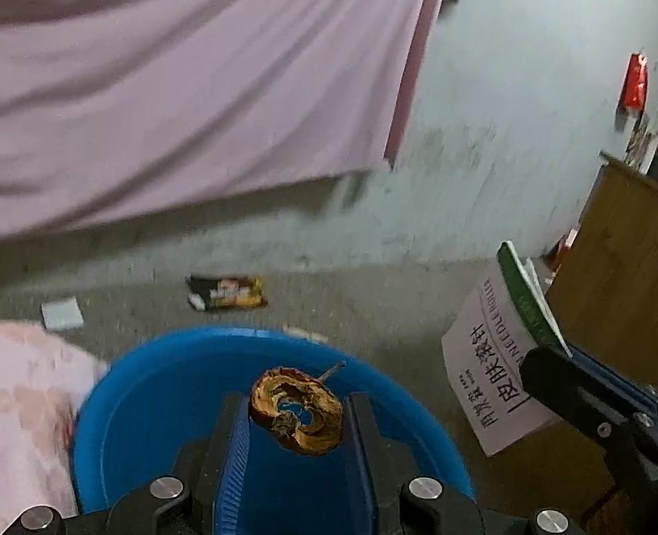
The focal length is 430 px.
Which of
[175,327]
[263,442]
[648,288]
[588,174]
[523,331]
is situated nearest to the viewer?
[523,331]

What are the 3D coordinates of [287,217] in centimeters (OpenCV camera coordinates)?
(-12.2, -15.1, 127.8)

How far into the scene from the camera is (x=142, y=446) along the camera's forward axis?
0.277 metres

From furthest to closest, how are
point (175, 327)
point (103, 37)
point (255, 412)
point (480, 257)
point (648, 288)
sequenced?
point (480, 257) > point (175, 327) > point (103, 37) > point (648, 288) > point (255, 412)

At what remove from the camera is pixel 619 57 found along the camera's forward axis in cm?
188.3

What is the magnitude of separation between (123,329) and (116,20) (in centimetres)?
70.5

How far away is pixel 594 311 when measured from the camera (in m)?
0.724

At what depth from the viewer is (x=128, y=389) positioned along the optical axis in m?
0.260

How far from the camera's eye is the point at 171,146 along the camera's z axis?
2.861 feet

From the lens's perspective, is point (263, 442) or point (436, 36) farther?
point (436, 36)

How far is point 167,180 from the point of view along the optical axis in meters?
0.915

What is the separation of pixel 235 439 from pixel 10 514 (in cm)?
12.9

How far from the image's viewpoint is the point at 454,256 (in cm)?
188.5

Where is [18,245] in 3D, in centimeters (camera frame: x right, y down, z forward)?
(-74.3, -6.7, 84.5)

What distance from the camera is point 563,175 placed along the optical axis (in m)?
2.111

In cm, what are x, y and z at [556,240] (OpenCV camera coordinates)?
(143.9, -19.0, 246.1)

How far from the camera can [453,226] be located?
176.2cm

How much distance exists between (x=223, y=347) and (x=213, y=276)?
0.925 meters

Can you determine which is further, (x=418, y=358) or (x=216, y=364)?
(x=418, y=358)

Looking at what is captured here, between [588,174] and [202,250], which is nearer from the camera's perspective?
[202,250]

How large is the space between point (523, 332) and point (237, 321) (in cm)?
101.4

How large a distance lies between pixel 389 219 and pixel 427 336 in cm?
44.6

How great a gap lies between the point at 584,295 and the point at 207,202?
3.042ft
